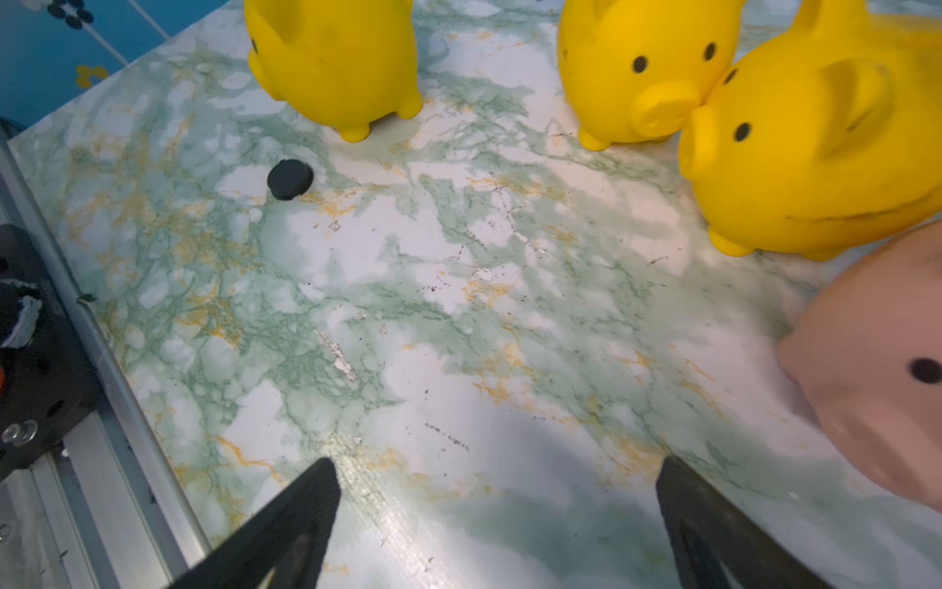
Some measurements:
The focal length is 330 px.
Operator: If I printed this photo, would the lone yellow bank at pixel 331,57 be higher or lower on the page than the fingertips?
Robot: higher
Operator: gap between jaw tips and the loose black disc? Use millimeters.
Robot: 267
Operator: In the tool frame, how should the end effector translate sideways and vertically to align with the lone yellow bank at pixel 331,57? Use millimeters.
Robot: 107 left / 119 up
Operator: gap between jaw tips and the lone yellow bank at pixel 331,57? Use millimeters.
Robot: 252
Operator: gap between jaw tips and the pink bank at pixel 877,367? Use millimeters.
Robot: 141
